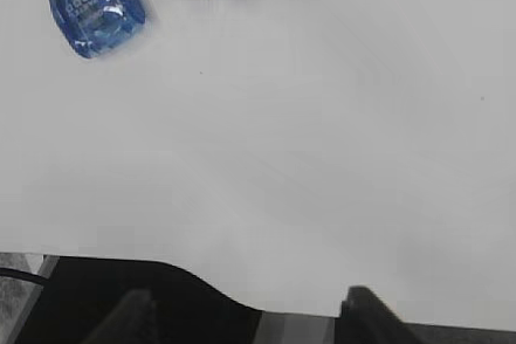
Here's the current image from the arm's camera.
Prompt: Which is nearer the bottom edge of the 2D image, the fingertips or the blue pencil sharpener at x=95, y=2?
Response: the fingertips

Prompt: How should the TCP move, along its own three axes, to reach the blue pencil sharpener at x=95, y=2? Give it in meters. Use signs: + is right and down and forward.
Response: [-0.063, -0.041, 0.170]

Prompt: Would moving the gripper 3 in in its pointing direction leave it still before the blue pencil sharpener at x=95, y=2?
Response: yes

